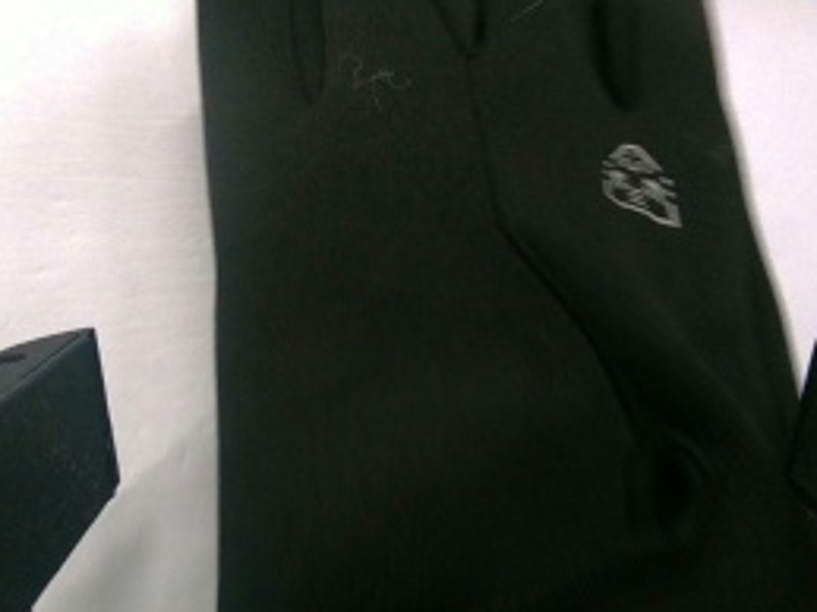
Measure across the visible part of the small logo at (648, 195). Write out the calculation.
Actual size ≈ 2.1 cm
Opposite edges: (610, 157), (679, 226)
Size in pixels = √((679 - 610)² + (226 - 157)²) = 98 px
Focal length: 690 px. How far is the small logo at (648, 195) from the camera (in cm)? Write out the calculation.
Distance = focal length × actual size / size in pixels = 690 × 2.1 / 98 = 14.8 cm
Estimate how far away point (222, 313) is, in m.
0.12
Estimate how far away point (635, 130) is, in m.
0.15
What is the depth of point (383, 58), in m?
0.14
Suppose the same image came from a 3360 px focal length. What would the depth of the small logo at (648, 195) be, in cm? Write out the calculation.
Distance = focal length × actual size / size in pixels = 3360 × 2.1 / 98 = 72.0 cm
